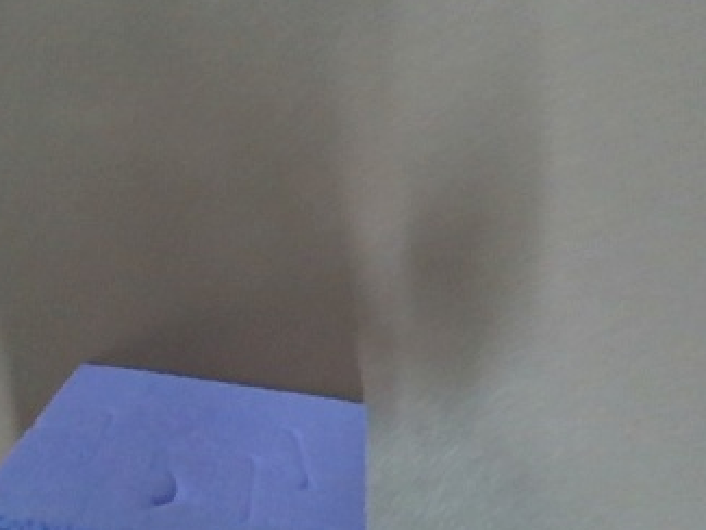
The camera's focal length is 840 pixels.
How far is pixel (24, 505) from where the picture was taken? 120 millimetres
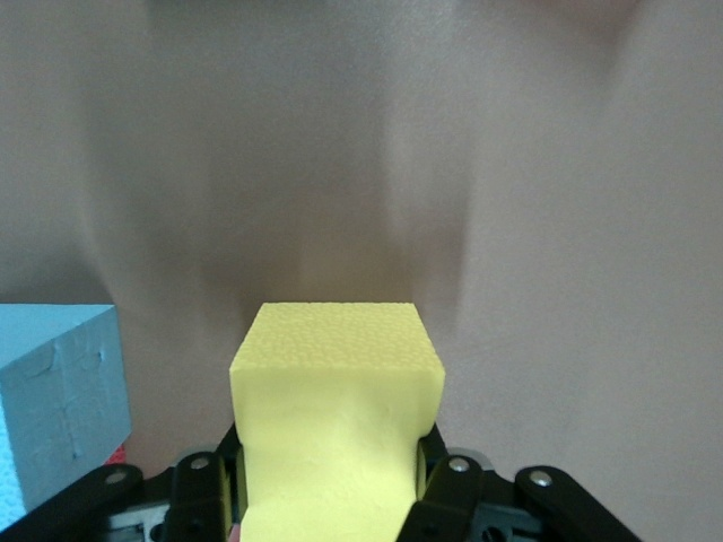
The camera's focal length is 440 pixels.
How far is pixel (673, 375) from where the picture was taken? 187 millimetres
